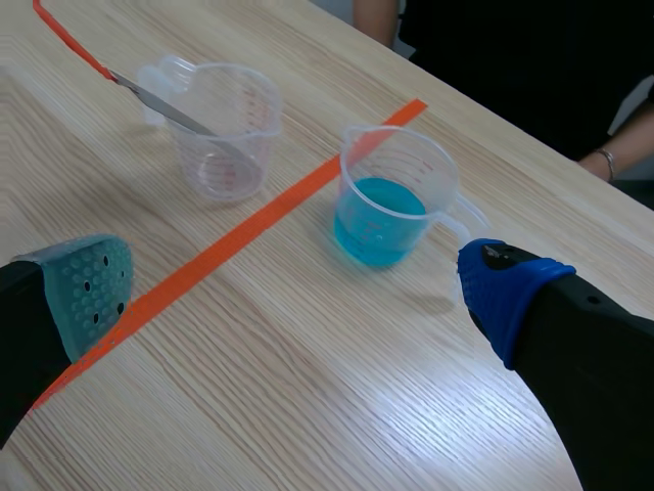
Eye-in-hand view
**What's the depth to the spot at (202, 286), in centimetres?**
31.2 centimetres.

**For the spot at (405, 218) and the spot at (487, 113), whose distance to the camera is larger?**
The spot at (487, 113).

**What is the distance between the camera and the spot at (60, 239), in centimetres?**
31.2 centimetres.

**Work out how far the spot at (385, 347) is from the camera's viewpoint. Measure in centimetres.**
31.2 centimetres.

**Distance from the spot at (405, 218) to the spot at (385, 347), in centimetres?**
10.6 centimetres.

